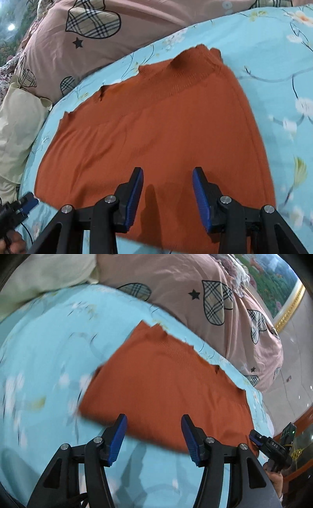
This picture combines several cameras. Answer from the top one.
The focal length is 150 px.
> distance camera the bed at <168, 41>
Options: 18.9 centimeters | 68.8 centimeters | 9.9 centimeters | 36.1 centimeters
36.1 centimeters
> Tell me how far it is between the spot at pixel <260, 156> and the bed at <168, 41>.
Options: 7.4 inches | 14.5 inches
14.5 inches
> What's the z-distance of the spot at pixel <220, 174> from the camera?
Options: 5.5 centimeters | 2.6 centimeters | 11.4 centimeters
11.4 centimeters
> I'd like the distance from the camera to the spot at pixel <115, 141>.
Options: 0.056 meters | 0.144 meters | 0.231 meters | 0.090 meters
0.231 meters
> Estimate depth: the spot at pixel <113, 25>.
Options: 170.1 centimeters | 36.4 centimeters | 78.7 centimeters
36.4 centimeters
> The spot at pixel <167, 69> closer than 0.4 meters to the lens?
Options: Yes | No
Yes
